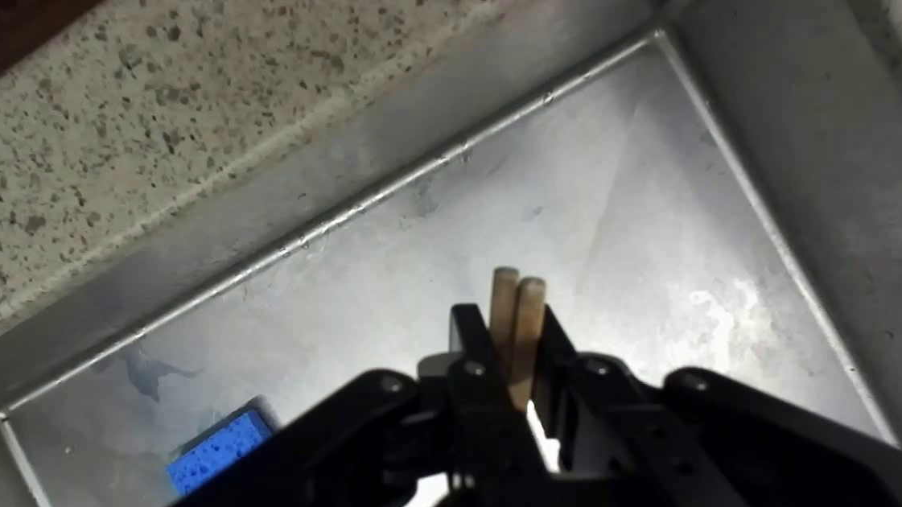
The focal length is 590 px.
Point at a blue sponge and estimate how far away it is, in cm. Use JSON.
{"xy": [225, 445], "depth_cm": 39.1}
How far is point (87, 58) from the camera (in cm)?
23.6
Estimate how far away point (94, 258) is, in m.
0.244
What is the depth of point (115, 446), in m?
0.422
